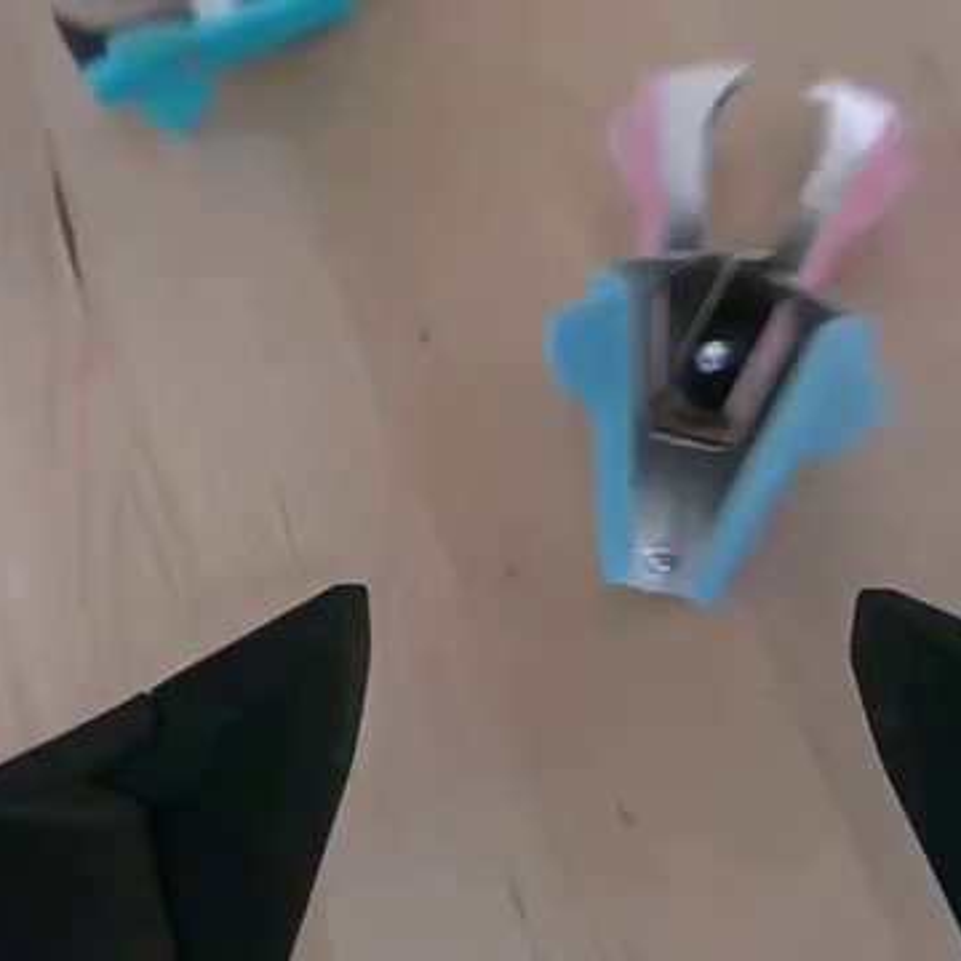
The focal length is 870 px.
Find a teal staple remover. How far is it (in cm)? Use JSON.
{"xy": [716, 361], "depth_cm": 13.8}
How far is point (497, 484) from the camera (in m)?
0.16
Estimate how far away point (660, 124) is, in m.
0.14
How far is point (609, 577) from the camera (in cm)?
14.6
